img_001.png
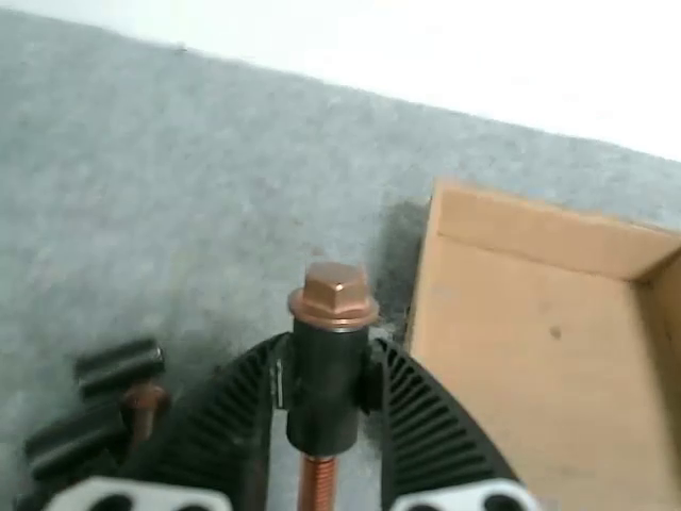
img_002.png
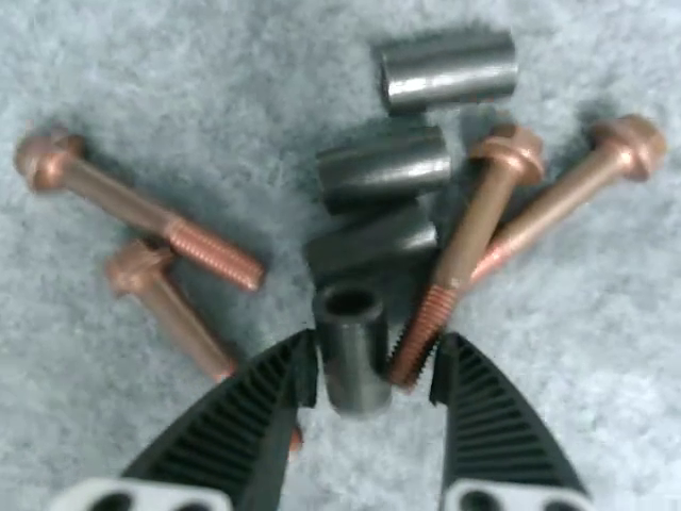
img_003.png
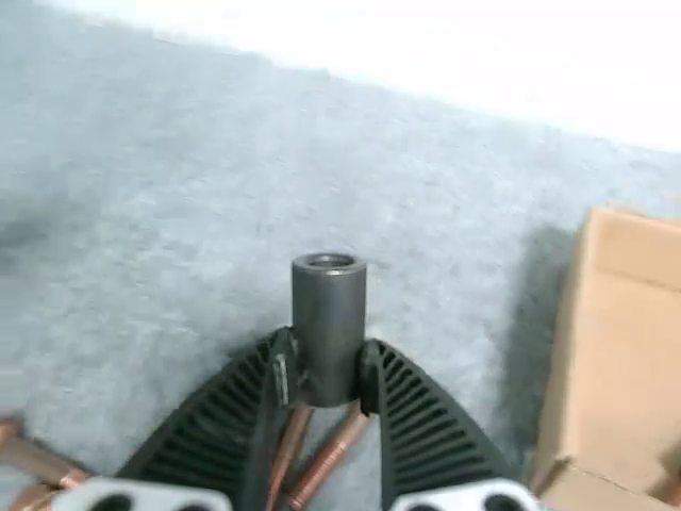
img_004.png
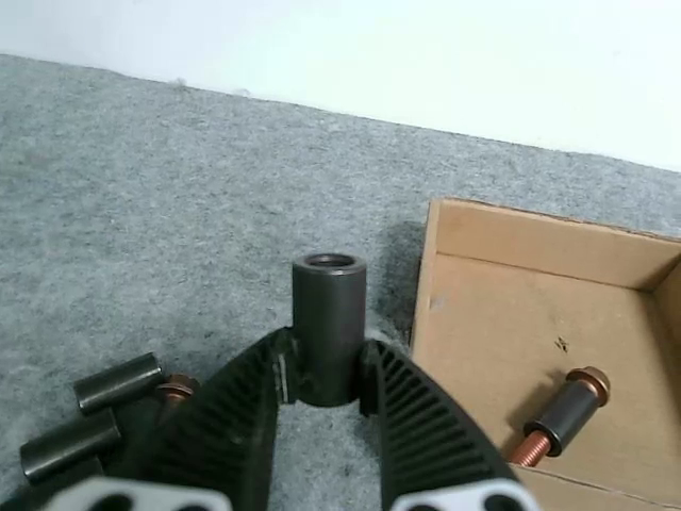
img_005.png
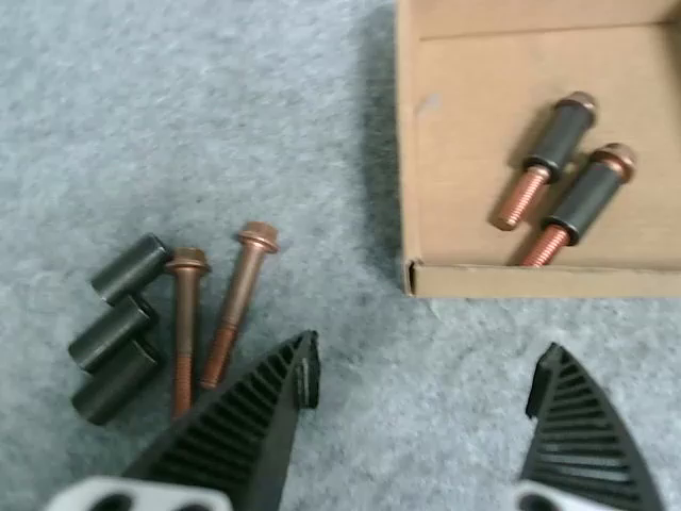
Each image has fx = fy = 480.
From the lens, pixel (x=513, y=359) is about 19.6 cm away.
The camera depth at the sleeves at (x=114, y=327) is 20.6 cm.
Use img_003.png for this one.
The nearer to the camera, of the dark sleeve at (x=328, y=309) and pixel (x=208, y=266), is the dark sleeve at (x=328, y=309).
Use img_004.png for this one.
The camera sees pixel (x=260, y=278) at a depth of 28.2 cm.
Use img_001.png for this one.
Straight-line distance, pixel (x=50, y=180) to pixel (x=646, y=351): 38.3 cm.
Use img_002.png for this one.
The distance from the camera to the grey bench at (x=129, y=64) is 14.4 cm.
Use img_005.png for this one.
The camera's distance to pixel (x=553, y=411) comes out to 9.5 cm.
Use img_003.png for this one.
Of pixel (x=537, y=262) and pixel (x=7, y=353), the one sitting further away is pixel (x=537, y=262).
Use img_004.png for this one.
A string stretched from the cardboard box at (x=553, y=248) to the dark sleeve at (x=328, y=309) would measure 21.7 cm.
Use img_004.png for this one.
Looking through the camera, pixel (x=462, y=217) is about 29.0 cm away.
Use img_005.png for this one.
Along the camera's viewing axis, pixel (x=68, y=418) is 20.7 cm out.
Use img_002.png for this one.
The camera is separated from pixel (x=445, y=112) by 13.7 cm.
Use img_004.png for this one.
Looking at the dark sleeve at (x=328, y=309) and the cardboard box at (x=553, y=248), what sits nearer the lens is the dark sleeve.
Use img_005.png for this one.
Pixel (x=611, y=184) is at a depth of 20.6 cm.
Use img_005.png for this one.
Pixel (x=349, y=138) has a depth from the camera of 24.9 cm.
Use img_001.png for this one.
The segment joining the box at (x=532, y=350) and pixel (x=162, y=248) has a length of 22.1 cm.
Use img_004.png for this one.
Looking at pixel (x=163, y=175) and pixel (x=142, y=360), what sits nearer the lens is pixel (x=142, y=360).
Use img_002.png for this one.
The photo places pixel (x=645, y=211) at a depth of 13.3 cm.
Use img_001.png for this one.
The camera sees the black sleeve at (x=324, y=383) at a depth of 11.7 cm.
